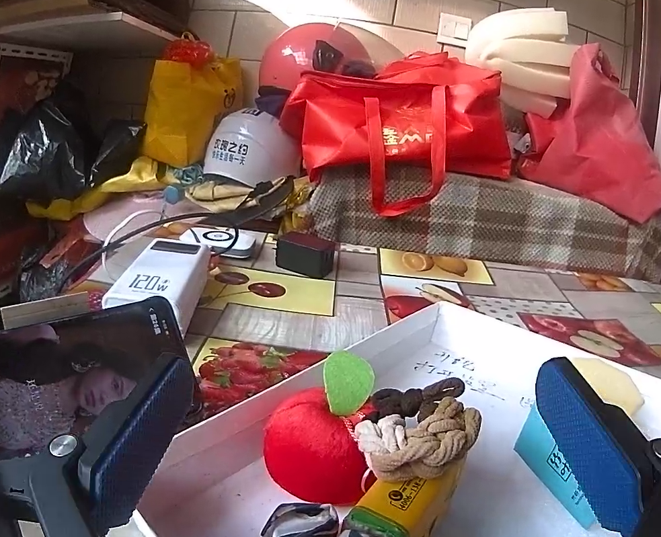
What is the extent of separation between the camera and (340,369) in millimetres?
210

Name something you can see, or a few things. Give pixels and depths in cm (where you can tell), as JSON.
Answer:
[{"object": "rope knot", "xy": [427, 433]}, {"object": "white tray", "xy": [490, 379], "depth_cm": 31.6}, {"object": "yellow packet", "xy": [403, 503], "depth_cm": 13.3}, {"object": "power bank", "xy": [161, 278], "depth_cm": 33.8}, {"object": "red plush apple", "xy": [301, 453], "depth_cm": 17.2}, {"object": "phone", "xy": [46, 380], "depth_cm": 17.5}]

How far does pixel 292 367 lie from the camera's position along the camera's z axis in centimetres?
31.5

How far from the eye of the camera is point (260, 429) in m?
0.210

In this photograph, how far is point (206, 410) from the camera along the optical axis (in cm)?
25.1

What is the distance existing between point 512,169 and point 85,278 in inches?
32.14

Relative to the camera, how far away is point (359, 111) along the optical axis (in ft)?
2.229

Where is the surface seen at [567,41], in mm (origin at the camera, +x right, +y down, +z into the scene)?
(639, -620, 873)

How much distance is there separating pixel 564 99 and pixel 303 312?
718mm

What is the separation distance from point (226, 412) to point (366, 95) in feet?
2.066

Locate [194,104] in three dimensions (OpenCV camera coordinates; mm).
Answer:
(-283, -330, 770)

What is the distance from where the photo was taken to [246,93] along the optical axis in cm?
98.4

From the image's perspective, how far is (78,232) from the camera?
795 millimetres

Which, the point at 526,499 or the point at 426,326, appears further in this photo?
the point at 426,326

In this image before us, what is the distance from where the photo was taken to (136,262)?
0.363 m

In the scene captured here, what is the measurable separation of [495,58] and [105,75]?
0.987 meters

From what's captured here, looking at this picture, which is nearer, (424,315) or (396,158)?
(424,315)

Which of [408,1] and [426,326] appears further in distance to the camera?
[408,1]
